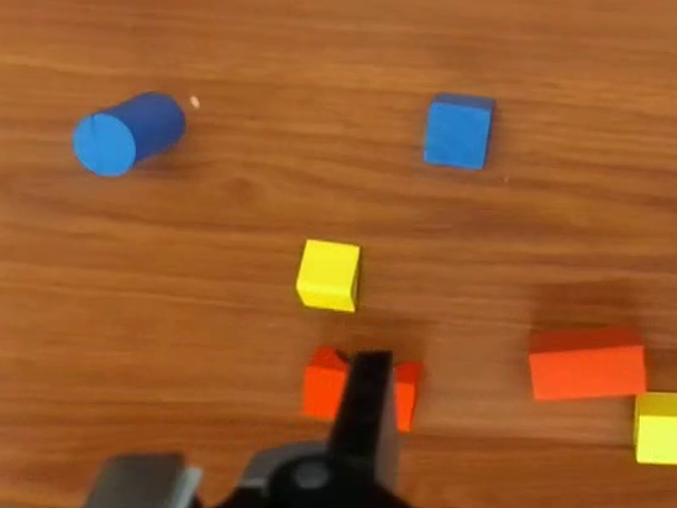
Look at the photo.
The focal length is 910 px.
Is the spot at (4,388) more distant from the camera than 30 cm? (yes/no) yes
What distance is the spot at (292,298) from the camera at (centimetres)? 52.4 cm
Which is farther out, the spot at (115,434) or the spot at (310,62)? the spot at (115,434)
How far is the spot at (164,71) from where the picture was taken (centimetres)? 50.1 cm
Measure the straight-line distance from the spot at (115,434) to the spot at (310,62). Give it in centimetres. 26.7 cm
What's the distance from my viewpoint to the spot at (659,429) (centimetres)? 45.9 cm
